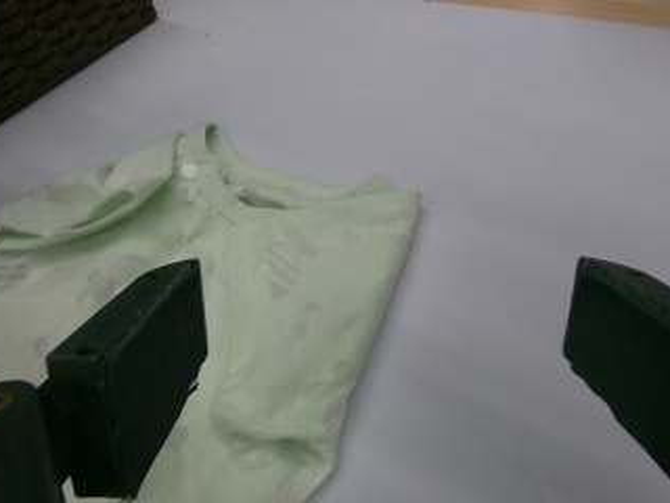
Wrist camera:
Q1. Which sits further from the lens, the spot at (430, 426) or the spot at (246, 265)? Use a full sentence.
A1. Checking the spot at (246, 265) against the spot at (430, 426), the farther from the camera turns out to be the spot at (246, 265).

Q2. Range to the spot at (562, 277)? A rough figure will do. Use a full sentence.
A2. From where the picture was taken, the spot at (562, 277) is about 17 cm away.

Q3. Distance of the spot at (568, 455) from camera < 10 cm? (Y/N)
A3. N

